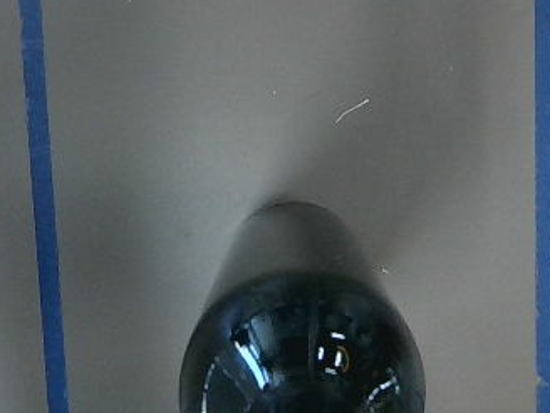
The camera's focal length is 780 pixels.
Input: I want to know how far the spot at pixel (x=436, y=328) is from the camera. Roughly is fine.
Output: 0.38 m
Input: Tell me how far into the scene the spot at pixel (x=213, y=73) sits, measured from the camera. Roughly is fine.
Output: 0.37 m
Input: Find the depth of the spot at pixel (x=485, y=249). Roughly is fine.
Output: 0.38 m
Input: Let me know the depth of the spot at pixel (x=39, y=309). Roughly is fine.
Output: 0.39 m
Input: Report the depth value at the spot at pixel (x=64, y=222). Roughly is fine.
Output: 0.38 m
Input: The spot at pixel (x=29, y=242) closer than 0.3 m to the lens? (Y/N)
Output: N
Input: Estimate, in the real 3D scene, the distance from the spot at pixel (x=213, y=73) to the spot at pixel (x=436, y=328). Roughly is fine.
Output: 0.17 m
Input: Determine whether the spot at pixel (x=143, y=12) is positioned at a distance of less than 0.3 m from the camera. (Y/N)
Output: N
